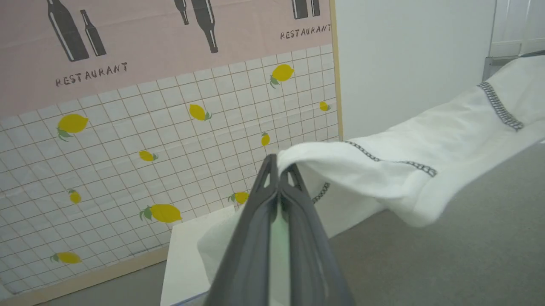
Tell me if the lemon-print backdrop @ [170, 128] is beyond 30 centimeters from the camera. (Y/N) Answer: Y
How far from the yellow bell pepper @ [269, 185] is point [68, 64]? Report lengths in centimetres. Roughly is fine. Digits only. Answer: not visible
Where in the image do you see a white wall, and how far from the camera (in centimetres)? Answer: [404, 64], 93 centimeters
